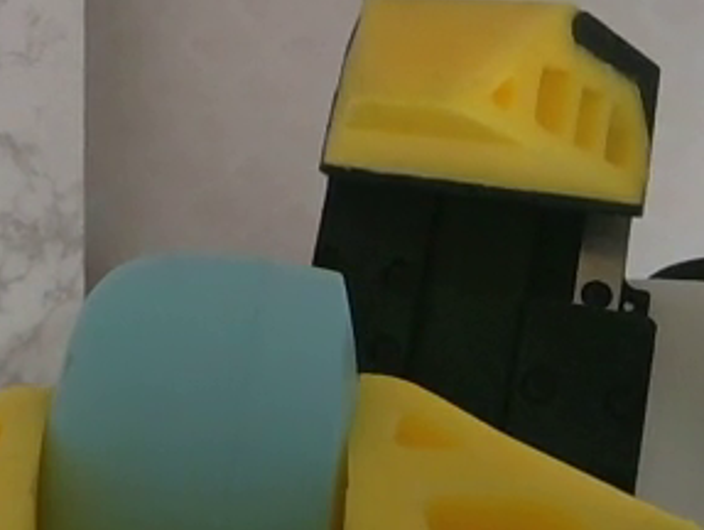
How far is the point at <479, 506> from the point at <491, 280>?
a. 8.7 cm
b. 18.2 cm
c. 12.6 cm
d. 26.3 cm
c
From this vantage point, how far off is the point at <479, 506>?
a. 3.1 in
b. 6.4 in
a
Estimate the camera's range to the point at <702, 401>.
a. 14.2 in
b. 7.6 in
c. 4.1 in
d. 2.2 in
b
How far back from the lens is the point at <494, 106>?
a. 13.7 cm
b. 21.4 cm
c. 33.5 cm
a
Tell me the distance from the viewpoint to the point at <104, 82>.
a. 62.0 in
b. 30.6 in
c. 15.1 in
b
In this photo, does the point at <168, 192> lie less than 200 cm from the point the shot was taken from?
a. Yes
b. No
a
